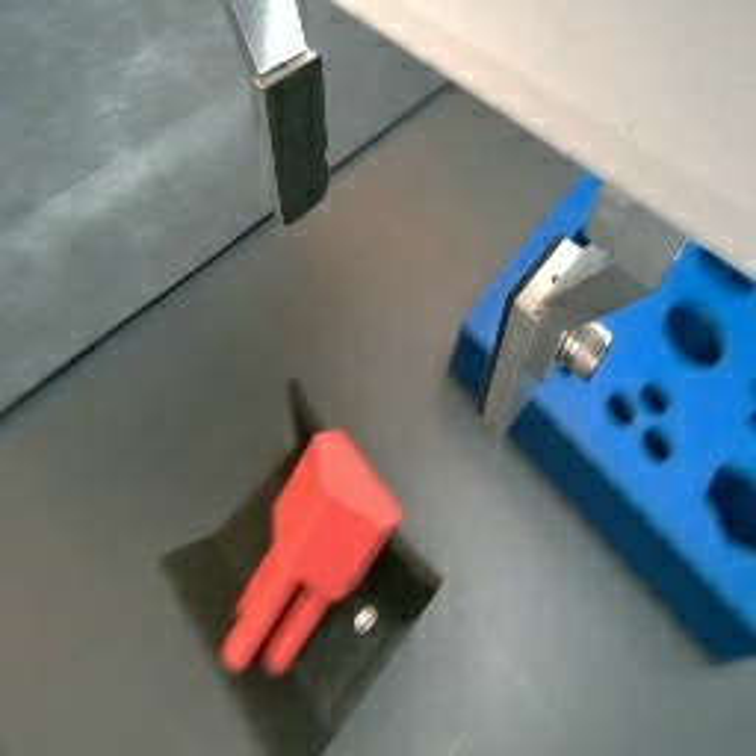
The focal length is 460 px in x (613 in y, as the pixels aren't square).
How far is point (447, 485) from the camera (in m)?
0.330
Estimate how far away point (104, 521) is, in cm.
30.6
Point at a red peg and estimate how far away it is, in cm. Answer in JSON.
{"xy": [335, 512], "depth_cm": 21.8}
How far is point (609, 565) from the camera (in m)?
0.314
